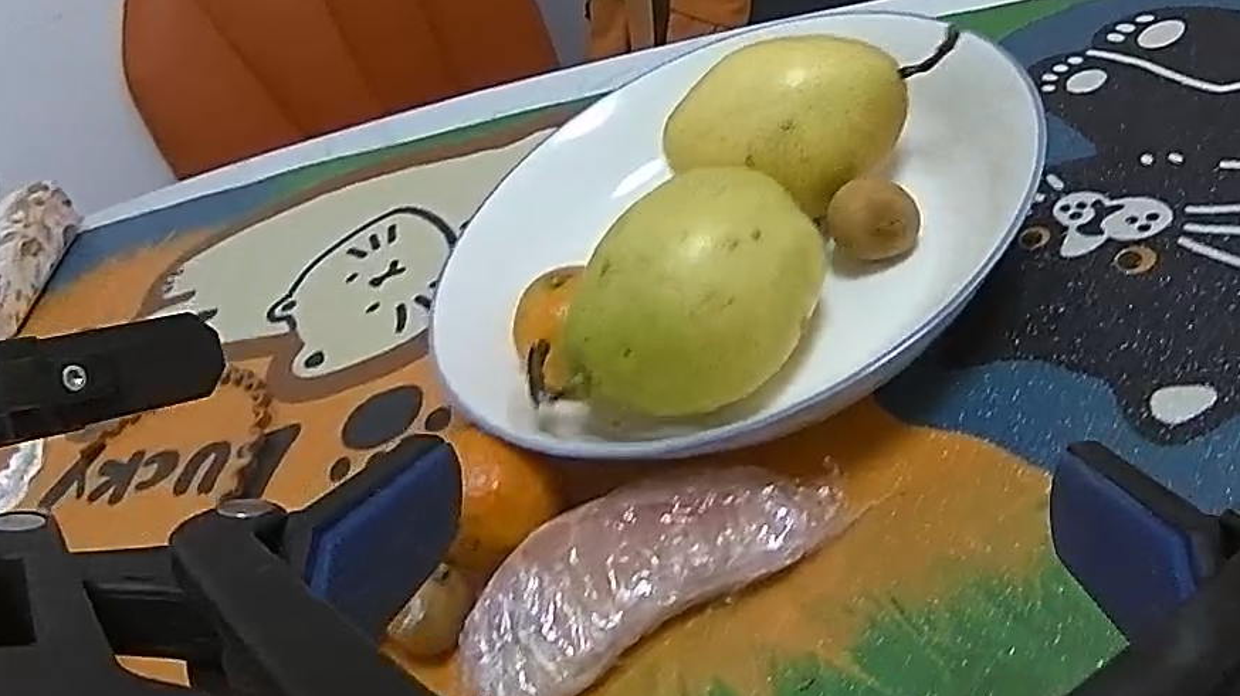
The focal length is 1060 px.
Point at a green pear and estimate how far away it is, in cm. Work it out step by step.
Location: (693, 301)
Opposite edges: (644, 414), (750, 170)
Size in the image = √((750 - 644)² + (414 - 170)²) = 266 px
Real size ≈ 7.3 cm
Distance from the camera = focal length × real size / size in the image = 1060 × 7.3 / 266 = 29.1 cm
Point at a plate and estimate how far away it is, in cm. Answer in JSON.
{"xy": [969, 153], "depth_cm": 32.8}
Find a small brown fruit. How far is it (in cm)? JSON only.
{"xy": [874, 217], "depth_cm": 31.8}
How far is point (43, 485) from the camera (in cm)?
42.8
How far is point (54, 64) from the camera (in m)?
0.95
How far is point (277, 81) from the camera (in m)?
1.11
